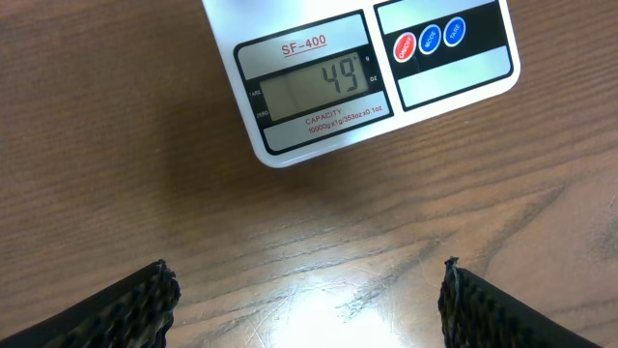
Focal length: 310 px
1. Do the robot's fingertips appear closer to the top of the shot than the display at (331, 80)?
no
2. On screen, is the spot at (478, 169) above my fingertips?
yes
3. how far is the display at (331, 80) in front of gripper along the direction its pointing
approximately 8.8 cm
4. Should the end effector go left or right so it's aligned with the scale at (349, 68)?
right
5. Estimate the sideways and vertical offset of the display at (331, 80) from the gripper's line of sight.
right by 1.1 cm; up by 4.6 cm
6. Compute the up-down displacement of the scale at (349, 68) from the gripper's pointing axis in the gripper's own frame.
up by 5.1 cm
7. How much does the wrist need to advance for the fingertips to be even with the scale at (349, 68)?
approximately 9.1 cm
